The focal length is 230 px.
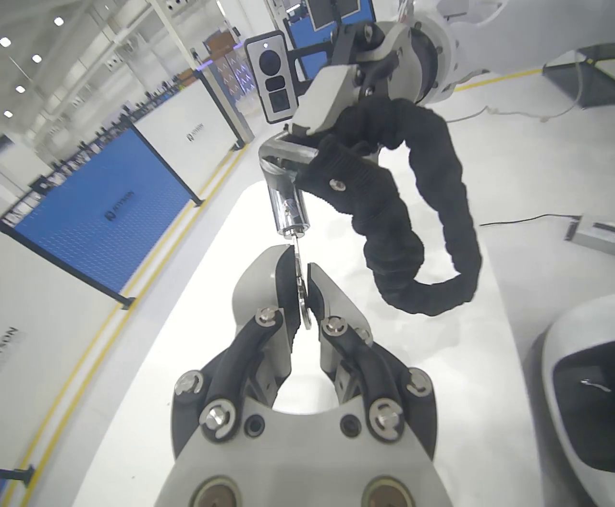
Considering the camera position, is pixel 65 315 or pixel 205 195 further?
pixel 205 195

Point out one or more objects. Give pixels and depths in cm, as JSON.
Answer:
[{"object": "lock", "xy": [288, 211], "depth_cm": 12.4}]

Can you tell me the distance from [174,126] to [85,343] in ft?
8.176

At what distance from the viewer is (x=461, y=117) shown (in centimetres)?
164.9

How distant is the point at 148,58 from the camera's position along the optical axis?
386.7cm

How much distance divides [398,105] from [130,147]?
3010 mm

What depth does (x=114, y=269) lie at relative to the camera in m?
2.164

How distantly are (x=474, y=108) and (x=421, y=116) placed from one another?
7.475 feet

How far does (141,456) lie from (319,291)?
0.413 metres

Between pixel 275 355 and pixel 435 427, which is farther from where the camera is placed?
pixel 275 355

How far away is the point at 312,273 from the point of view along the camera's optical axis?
4.70 inches

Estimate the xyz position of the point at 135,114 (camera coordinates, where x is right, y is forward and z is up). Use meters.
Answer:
(-1.746, 2.307, 1.550)

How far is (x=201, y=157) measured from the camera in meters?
3.013

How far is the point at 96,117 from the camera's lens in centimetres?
406.8

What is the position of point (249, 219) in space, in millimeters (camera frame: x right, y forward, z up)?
(-132, 594, 106)

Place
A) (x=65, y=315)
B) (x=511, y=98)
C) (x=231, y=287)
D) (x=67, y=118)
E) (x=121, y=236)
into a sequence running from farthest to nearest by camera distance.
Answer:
(x=67, y=118)
(x=121, y=236)
(x=65, y=315)
(x=511, y=98)
(x=231, y=287)

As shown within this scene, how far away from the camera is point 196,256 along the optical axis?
2.171 meters

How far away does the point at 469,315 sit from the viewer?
25.9 centimetres
